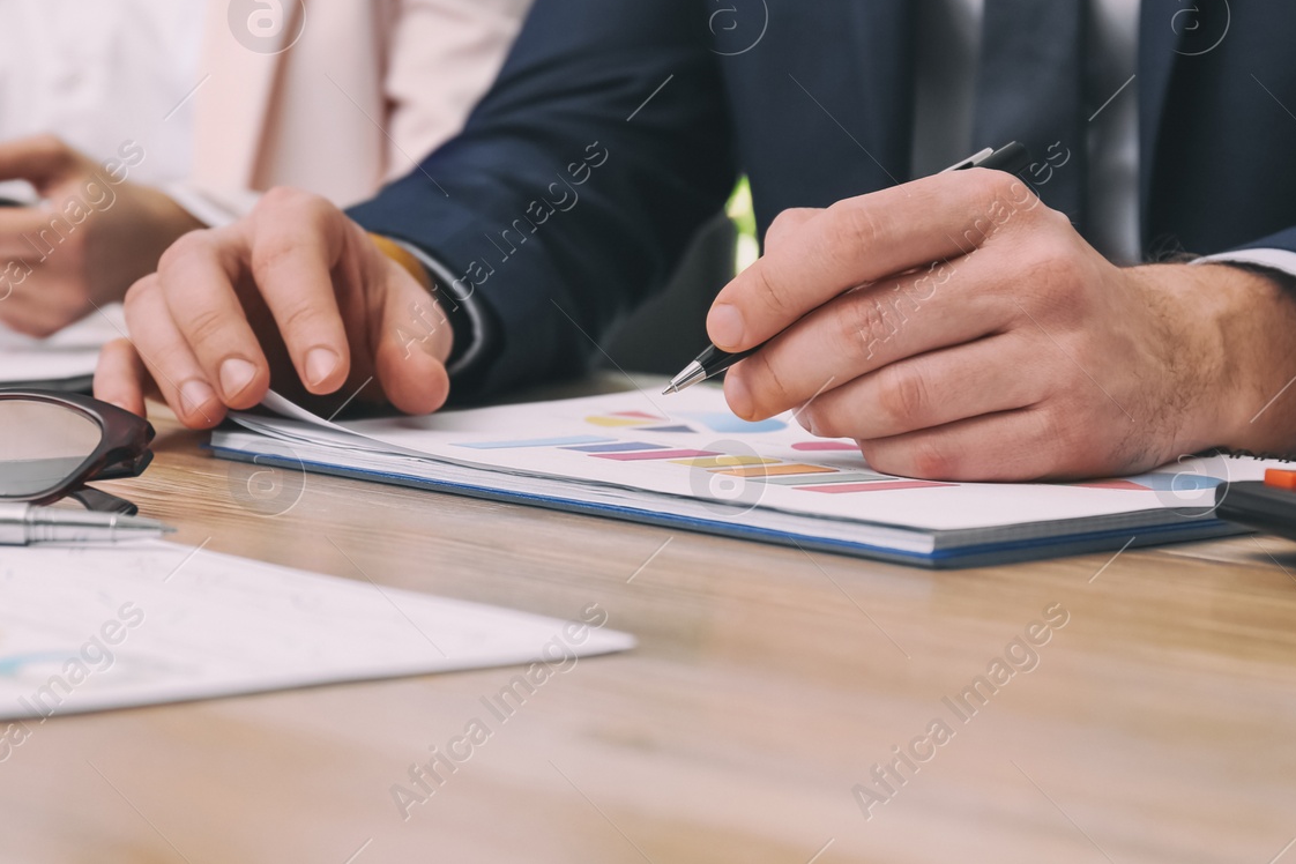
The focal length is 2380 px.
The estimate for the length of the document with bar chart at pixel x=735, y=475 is 282 mm.
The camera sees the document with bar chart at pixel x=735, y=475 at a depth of 666 mm.
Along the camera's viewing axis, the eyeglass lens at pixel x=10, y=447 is 654 mm out.
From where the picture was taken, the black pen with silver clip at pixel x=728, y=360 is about 692 mm away.
